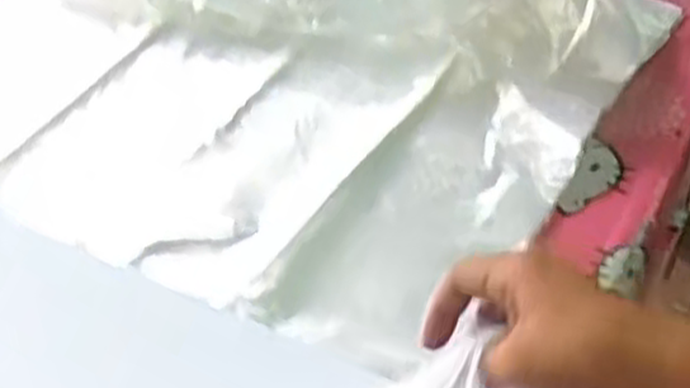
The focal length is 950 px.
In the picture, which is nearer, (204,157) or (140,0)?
(204,157)

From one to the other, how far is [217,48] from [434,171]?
23.6 centimetres

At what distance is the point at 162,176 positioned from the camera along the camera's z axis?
0.687m

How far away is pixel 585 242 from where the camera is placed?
58.8 centimetres

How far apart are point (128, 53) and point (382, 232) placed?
0.315 meters

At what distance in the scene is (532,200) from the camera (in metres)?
0.618

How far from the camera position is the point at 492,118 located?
67.5 cm

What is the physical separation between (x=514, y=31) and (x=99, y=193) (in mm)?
320

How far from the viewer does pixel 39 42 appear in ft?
2.739

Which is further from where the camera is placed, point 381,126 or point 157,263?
point 381,126

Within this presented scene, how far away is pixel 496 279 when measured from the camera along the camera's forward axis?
45.3 cm

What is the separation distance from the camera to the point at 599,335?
0.414 metres

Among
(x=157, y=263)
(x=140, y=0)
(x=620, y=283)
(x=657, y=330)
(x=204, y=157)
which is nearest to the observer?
(x=657, y=330)

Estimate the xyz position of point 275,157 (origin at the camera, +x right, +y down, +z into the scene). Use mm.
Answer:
(-48, -26, 679)

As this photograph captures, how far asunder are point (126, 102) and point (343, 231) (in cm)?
24.1

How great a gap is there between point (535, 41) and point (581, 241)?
16.1cm

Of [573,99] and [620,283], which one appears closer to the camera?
[620,283]

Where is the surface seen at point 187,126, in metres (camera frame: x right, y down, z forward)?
(-0.117, -0.051, 0.721)

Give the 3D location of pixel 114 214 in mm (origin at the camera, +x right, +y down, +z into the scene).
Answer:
(-155, 14, 663)

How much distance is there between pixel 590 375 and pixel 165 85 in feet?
1.520

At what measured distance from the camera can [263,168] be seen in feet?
2.208

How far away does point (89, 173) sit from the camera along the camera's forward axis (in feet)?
2.276

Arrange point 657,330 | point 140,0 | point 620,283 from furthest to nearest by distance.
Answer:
point 140,0 > point 620,283 > point 657,330
